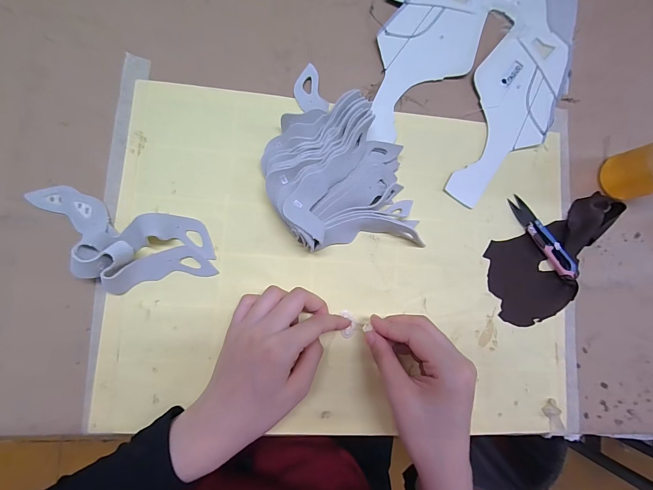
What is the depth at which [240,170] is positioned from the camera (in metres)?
0.292

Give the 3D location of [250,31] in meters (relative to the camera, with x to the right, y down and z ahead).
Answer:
(-0.075, -0.210, 0.299)

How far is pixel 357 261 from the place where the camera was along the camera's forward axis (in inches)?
11.67

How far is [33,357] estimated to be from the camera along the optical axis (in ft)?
0.850

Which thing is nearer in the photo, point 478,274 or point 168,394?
point 168,394

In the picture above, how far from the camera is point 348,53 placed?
1.028 feet

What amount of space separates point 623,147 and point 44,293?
601mm

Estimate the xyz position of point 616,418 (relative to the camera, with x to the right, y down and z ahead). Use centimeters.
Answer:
(29.6, 17.7, 31.1)

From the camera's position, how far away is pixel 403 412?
0.230 meters

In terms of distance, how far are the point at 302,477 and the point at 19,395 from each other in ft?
0.873

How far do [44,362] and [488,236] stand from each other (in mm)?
425

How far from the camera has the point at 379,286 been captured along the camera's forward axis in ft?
0.972

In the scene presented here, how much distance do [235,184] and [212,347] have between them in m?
0.152

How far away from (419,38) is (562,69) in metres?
0.160

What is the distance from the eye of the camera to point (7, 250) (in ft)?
0.841

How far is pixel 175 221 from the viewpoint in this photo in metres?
0.272

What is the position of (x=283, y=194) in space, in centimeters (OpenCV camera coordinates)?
(-3.6, -4.3, 25.8)

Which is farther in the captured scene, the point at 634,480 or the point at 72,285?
the point at 634,480

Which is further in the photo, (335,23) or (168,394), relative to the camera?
(335,23)

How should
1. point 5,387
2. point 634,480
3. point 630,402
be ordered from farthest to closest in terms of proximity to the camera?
point 634,480 → point 630,402 → point 5,387

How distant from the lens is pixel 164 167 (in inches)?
11.13

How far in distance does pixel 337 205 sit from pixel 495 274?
17.6cm

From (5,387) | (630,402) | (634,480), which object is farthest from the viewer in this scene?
(634,480)
